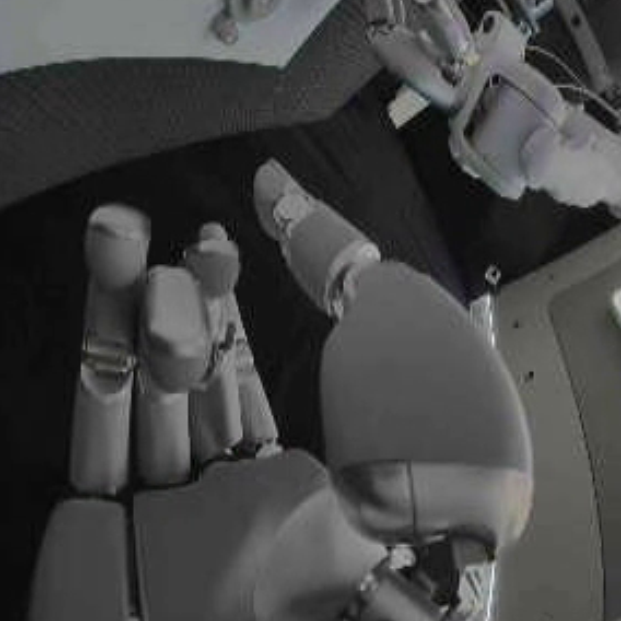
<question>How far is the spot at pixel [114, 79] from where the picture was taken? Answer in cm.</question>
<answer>around 17.0 cm</answer>
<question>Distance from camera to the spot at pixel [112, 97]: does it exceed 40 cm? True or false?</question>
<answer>false</answer>
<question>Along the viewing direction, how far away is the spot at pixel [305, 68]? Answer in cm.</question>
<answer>around 39.3 cm</answer>
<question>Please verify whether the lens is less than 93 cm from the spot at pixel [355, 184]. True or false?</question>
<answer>false</answer>
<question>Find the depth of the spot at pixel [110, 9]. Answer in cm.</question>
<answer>around 11.3 cm</answer>
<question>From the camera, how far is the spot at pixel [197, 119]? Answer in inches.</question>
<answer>around 12.7 in</answer>
